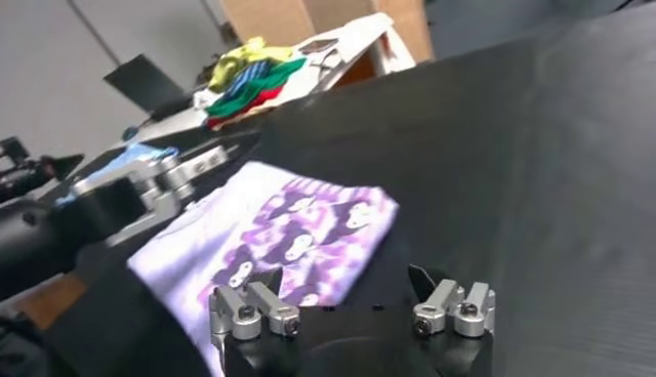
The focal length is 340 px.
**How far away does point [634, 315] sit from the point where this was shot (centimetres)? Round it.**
17 cm

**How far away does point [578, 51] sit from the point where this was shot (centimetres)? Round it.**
38 cm

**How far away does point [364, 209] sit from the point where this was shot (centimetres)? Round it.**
32 cm

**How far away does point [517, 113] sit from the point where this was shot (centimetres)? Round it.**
35 cm

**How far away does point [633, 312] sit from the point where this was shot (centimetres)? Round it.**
17 cm

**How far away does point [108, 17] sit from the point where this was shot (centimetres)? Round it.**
299 cm

